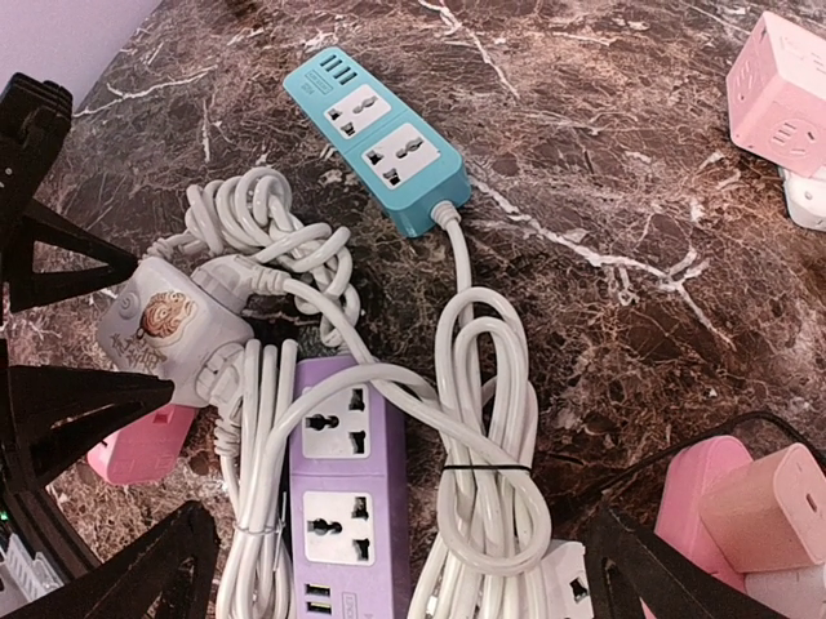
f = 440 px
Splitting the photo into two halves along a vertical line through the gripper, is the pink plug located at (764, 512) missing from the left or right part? left
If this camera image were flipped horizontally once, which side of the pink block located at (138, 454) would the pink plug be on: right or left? left
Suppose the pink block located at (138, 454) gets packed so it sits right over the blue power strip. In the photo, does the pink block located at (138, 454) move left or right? right
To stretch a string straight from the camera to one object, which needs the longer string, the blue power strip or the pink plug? the blue power strip
